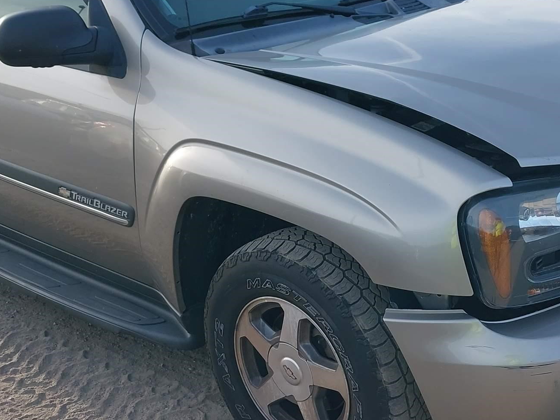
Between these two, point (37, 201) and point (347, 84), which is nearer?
point (347, 84)

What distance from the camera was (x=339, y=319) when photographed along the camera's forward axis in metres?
2.29

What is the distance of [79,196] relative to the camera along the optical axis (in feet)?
9.97

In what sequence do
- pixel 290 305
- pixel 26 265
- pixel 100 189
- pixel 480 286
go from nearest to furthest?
pixel 480 286, pixel 290 305, pixel 100 189, pixel 26 265

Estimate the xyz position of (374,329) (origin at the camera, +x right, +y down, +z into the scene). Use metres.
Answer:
(0.25, 0.31, 2.26)

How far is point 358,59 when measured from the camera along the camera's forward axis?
8.14ft

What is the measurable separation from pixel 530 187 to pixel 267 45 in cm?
102

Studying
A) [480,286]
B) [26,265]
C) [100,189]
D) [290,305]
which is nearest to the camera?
[480,286]

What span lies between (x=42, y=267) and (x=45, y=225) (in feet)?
0.85

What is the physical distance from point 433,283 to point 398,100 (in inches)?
18.8

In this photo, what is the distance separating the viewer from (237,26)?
282 centimetres

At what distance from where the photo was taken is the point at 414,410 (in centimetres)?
233

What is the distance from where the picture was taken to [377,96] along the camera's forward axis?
221 centimetres

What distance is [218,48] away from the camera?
2.68 m

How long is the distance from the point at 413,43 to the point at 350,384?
1.03 metres

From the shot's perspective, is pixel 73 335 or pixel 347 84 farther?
pixel 73 335

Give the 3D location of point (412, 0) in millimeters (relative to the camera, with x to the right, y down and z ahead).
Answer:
(486, -768, 3140)

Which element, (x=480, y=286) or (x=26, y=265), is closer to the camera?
(x=480, y=286)

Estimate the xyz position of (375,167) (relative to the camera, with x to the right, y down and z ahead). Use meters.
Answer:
(0.24, -0.11, 2.15)

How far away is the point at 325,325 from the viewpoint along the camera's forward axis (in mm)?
2354

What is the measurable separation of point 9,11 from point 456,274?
2.04m

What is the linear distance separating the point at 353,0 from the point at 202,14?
584mm

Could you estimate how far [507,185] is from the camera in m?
2.05
